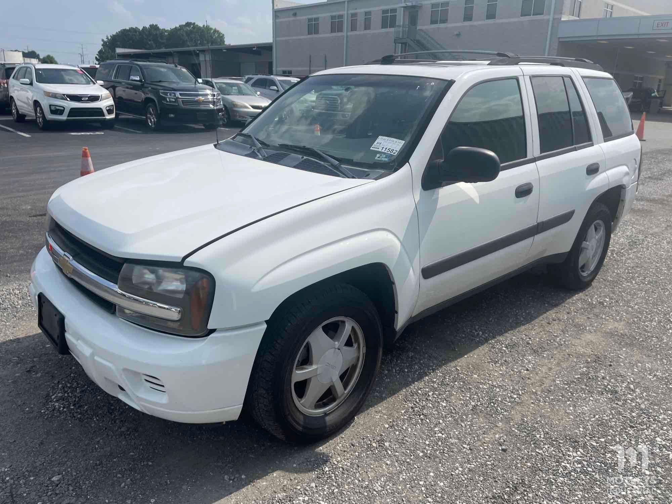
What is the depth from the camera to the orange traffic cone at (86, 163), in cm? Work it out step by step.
Edge pixels: (85, 146), (85, 175)
Physical span across the line of sight: about 31.8 cm
Apparent span = 175 - 146 = 29 px
Focal length: about 560 px
Distance = focal length * physical span / apparent span = 560 * 31.8 / 29 = 614.1 cm
